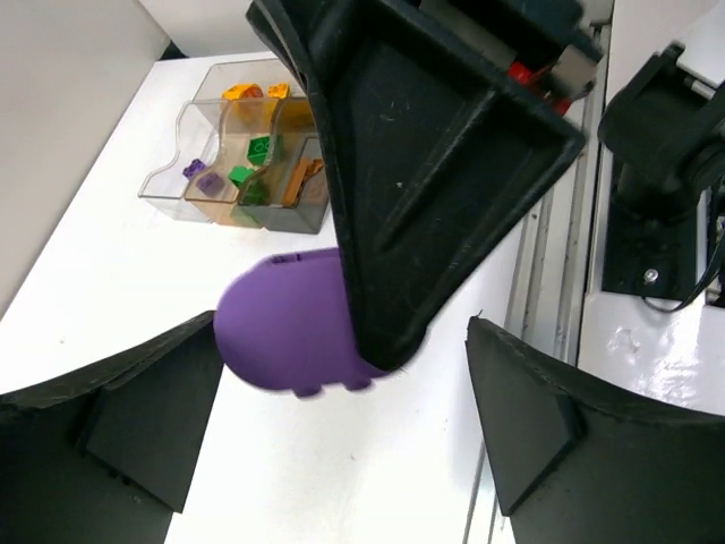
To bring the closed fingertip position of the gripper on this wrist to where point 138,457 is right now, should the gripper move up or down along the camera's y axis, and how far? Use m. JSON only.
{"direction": "down", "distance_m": 0.022}

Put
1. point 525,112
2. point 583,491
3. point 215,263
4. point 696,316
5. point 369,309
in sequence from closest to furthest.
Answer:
point 583,491, point 525,112, point 369,309, point 696,316, point 215,263

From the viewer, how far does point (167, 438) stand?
107 mm

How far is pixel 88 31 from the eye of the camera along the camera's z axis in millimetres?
705

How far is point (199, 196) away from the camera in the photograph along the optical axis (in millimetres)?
553

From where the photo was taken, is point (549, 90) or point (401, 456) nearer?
point (549, 90)

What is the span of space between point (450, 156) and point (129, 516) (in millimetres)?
106

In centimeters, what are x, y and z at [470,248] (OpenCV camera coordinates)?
(2.8, -0.7, 11.5)

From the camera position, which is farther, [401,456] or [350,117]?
[401,456]

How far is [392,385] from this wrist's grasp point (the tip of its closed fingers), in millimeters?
289

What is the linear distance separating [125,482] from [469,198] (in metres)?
0.100

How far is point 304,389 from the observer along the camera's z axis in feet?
0.429

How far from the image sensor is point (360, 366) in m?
0.128

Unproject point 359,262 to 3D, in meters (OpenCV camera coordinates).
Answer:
(-0.001, -0.004, 0.121)

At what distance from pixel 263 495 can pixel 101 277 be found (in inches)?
15.58

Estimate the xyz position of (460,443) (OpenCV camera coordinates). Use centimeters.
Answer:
(8.5, 14.5, 38.3)

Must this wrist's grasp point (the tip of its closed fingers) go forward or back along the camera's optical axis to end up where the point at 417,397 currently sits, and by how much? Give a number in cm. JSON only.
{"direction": "forward", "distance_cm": 26.1}

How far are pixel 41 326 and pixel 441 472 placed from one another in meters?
0.573

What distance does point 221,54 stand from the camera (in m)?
0.829

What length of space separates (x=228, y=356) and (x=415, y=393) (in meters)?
0.308

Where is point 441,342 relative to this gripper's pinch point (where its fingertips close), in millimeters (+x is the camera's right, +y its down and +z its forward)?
(81, 47, 276)

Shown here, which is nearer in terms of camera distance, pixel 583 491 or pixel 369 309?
pixel 583 491

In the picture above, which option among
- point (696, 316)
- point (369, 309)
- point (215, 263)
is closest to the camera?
point (369, 309)

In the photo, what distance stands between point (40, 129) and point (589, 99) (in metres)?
0.761

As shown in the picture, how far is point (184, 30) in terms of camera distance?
797mm

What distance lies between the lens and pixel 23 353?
0.602m

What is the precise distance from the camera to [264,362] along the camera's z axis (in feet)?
0.420
